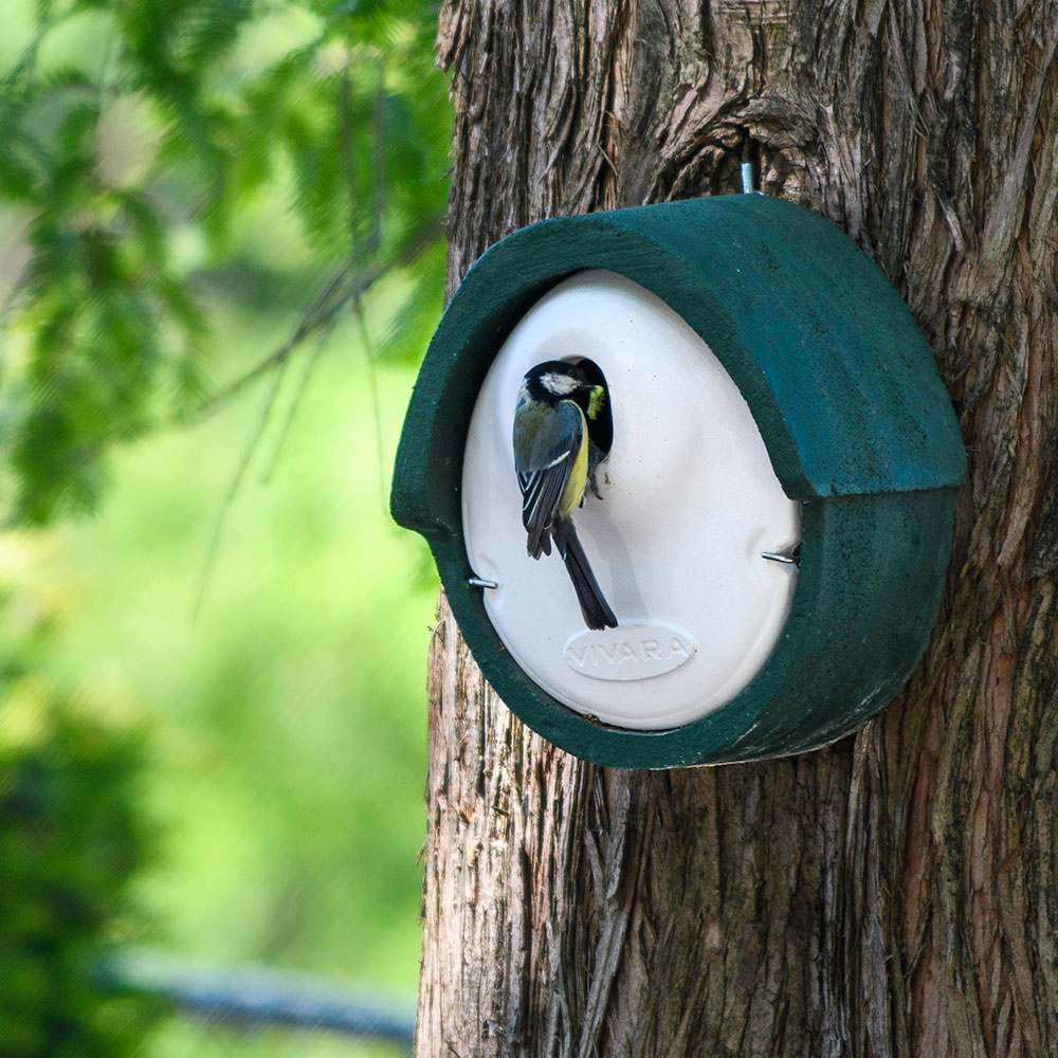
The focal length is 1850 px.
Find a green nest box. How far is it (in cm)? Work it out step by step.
Position in the image: (692, 478)
Edge pixels: (616, 212), (768, 753)
Apparent size = sqrt((768 - 616)^2 + (753 - 212)^2) = 562 px
Real size ≈ 27.1 cm
Distance = focal length * real size / apparent size = 1850 * 27.1 / 562 = 89.2 cm
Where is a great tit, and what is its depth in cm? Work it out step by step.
Position in the image: (559, 470)
Edge pixels: (546, 362), (588, 626)
Apparent size = sqrt((588 - 546)^2 + (626 - 362)^2) = 267 px
Real size ≈ 12.7 cm
Distance = focal length * real size / apparent size = 1850 * 12.7 / 267 = 88.0 cm
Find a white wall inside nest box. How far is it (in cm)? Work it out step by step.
Position in the image: (640, 517)
Edge pixels: (593, 270), (672, 727)
Apparent size = sqrt((672 - 593)^2 + (727 - 270)^2) = 464 px
Real size ≈ 22.4 cm
Distance = focal length * real size / apparent size = 1850 * 22.4 / 464 = 89.3 cm
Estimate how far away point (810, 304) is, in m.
0.885
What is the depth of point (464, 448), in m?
0.974
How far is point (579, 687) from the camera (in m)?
0.924
